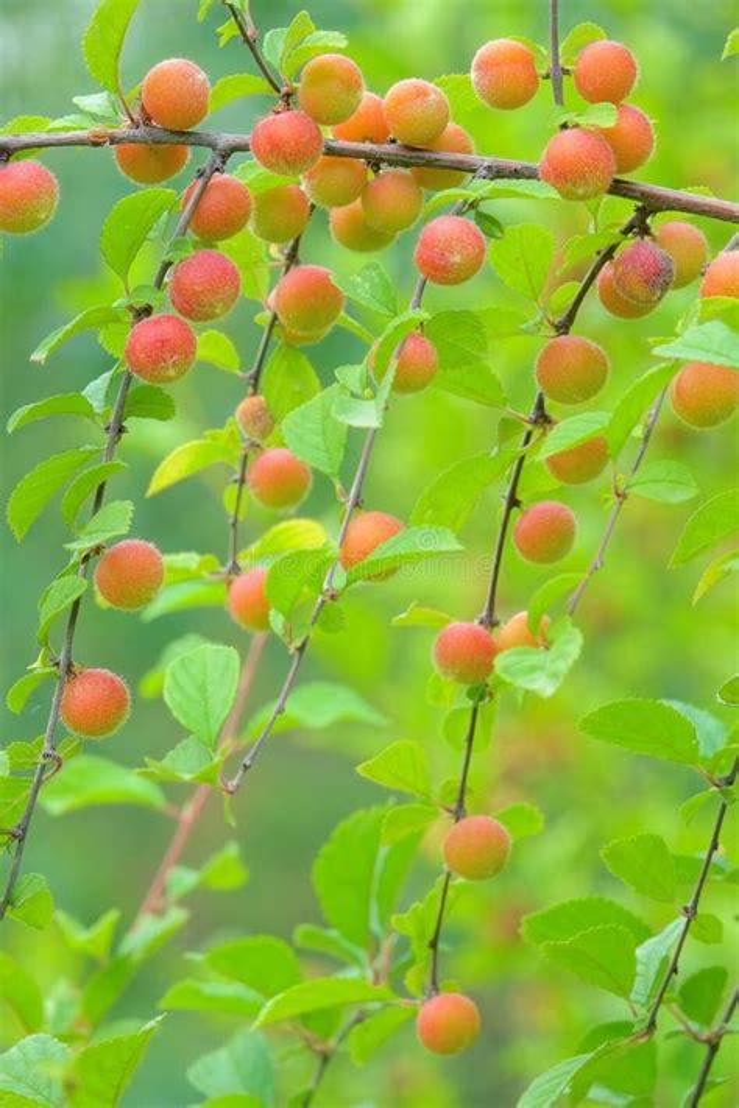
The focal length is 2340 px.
Depth reading at the green leaf at (320, 998)? Report lengths in centimetres. The green leaf at (320, 998) sits about 50.5 centimeters away.
